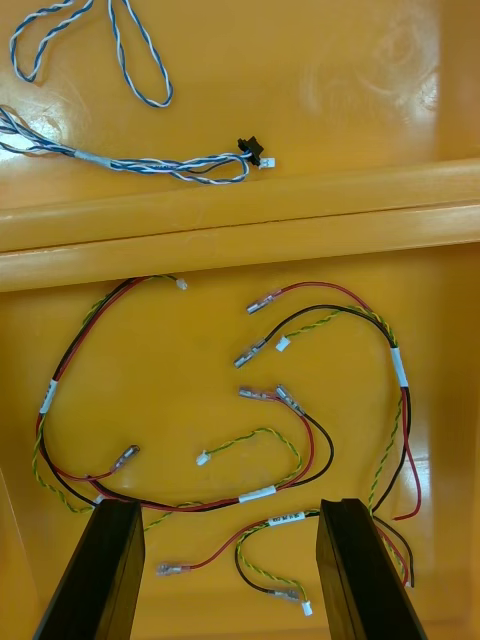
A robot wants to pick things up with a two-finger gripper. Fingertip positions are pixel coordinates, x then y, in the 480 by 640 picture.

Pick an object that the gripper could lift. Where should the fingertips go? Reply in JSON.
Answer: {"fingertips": [[378, 395], [423, 384]]}

